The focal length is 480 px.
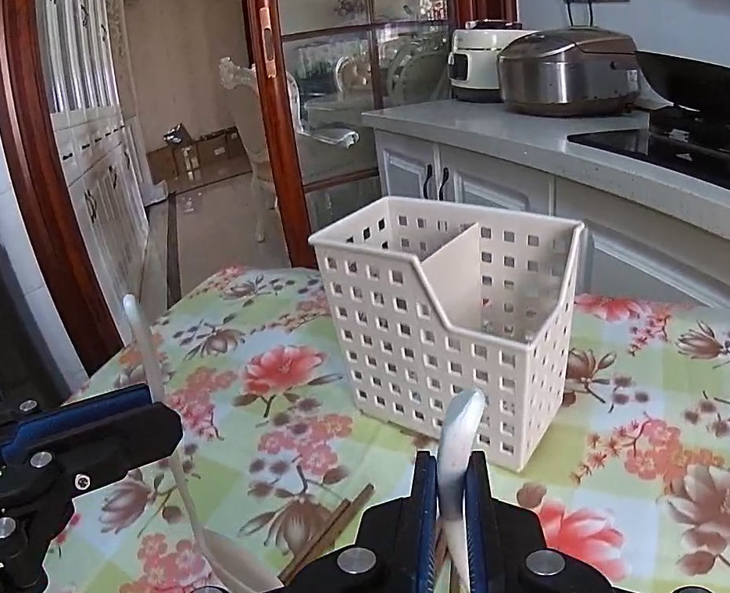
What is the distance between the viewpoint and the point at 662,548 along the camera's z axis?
0.696 feet

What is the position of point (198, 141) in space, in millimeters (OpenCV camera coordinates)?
(-2049, -1889, 5410)

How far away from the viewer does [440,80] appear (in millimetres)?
1601

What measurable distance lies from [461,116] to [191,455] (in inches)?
38.38

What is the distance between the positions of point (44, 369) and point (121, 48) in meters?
4.380

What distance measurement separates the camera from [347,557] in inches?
3.09

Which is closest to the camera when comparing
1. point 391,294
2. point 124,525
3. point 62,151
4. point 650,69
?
point 391,294

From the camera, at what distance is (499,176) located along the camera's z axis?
2.867ft

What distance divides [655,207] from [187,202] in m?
4.337

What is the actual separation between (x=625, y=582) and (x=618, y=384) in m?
0.177

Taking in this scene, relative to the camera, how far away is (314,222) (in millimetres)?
1605

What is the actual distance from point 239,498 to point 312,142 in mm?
1350

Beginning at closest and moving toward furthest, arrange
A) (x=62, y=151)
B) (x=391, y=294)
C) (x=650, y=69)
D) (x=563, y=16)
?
1. (x=391, y=294)
2. (x=650, y=69)
3. (x=563, y=16)
4. (x=62, y=151)

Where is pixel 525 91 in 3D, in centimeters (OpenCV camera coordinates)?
(34.3, -47.7, 98.5)

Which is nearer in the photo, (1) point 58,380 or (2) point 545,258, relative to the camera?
(2) point 545,258

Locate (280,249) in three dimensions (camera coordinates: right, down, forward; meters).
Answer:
(-0.491, -0.272, 2.750)

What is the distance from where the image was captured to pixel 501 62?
3.359 feet

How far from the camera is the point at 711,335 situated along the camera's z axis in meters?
0.371

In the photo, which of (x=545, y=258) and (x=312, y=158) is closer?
(x=545, y=258)

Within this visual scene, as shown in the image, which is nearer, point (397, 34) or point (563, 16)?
point (563, 16)

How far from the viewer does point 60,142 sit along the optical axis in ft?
4.613

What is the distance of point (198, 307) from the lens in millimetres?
592

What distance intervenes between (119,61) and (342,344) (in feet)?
17.168
